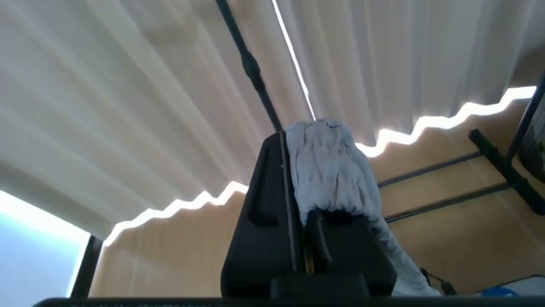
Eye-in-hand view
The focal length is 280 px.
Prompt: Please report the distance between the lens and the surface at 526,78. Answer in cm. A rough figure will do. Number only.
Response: 120

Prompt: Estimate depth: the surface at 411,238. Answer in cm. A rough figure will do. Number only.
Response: 109

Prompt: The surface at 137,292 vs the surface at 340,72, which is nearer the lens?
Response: surface at 340,72

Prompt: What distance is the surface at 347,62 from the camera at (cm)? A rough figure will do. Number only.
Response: 102

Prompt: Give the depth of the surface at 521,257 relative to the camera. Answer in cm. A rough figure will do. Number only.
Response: 93

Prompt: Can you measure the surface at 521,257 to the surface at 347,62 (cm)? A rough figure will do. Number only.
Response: 88

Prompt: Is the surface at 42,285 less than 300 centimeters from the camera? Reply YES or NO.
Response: YES.

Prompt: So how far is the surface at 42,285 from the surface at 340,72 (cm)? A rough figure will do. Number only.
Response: 167

